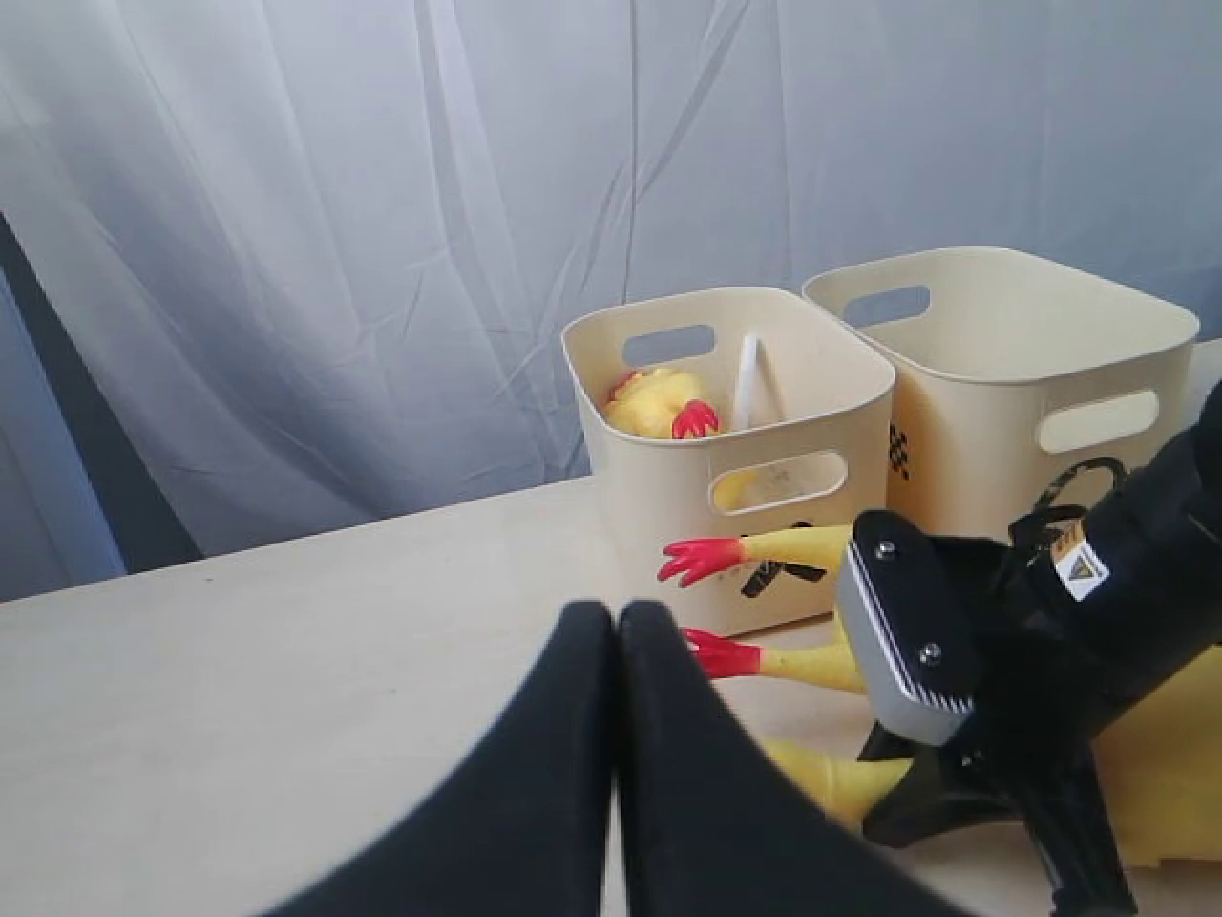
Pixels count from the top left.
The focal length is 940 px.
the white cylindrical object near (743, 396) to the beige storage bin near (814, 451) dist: 240 millimetres
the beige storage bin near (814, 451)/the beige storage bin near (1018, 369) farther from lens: The beige storage bin near (1018, 369)
